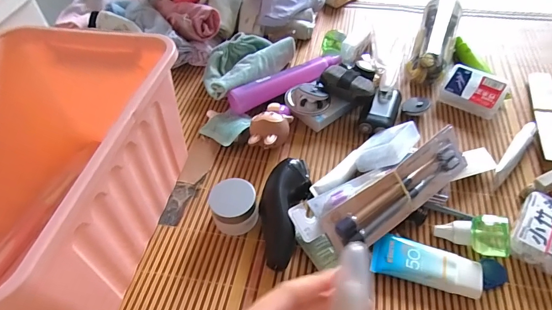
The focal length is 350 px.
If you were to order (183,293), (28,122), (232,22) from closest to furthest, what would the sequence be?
(183,293) < (28,122) < (232,22)

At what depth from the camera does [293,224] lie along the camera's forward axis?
385 mm

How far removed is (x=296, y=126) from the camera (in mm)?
526

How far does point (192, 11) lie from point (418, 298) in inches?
21.25

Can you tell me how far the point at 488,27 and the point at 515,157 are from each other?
1.127ft

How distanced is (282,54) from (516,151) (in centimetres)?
37.2

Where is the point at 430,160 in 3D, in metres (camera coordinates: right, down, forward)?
(0.192, 0.007, 0.427)

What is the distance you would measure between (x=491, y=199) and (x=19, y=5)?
0.621 m

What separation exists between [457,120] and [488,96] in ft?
0.175

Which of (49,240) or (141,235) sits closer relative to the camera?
(49,240)

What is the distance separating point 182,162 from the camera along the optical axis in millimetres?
476

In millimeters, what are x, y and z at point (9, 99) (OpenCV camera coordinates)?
(-299, -63, 406)

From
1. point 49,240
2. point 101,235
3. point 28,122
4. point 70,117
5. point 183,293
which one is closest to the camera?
point 49,240

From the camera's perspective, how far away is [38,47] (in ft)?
1.358

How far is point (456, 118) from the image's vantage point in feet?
1.736

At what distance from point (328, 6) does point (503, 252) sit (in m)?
0.565

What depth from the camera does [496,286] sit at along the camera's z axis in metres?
0.374

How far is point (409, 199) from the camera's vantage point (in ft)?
1.323

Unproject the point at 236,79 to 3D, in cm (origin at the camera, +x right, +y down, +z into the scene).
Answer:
(-5.8, -11.4, 52.8)

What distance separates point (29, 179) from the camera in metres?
0.448

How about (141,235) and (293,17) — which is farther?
(293,17)

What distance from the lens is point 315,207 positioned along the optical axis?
0.400 m

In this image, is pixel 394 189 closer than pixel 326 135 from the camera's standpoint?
Yes
